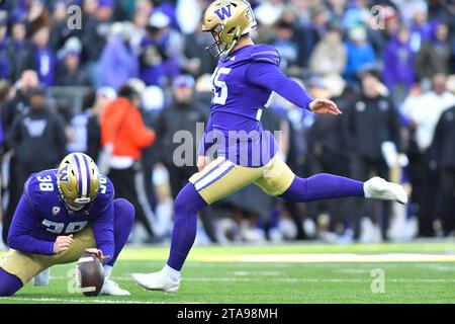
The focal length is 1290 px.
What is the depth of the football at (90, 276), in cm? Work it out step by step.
Edges: (87, 252), (91, 296)
Real size ≈ 28.2 cm
Size in pixels = √((91 - 87)² + (296 - 252)²) = 44 px
Distance = focal length · real size / size in pixels = 1290 · 28.2 / 44 = 826.8 cm
